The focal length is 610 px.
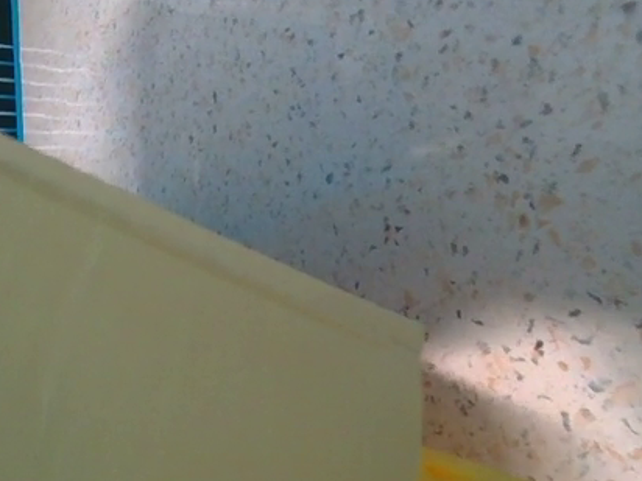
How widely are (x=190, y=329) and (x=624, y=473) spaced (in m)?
0.085

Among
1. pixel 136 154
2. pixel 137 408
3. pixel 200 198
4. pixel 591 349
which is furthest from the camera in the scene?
pixel 136 154

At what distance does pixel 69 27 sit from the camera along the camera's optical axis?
1.360ft

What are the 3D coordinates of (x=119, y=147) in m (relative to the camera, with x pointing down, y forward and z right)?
(-0.051, 0.331, -0.111)

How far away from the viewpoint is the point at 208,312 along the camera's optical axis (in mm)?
65

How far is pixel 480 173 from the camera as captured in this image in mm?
130

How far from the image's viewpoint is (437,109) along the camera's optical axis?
0.139 meters

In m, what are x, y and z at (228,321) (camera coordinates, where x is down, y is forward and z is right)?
(0.009, 0.067, -0.010)

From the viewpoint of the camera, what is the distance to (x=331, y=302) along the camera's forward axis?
76 mm

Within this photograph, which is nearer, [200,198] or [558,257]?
[558,257]

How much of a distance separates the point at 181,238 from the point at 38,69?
52.1cm

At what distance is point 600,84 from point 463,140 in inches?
1.25

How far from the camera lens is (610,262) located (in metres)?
0.108

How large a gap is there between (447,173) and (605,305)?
0.146 ft

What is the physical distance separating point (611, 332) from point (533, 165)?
3.4 cm

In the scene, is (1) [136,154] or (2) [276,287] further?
(1) [136,154]

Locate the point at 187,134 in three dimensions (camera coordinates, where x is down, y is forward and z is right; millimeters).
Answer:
(-44, 254, -56)

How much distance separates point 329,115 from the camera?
17.3cm

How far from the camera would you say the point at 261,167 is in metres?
0.206

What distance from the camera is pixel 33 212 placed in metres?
0.056

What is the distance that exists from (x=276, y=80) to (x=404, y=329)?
131 millimetres

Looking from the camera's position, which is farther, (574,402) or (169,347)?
(574,402)

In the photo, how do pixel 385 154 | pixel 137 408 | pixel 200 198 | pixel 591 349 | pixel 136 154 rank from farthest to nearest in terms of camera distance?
pixel 136 154 > pixel 200 198 > pixel 385 154 > pixel 591 349 > pixel 137 408
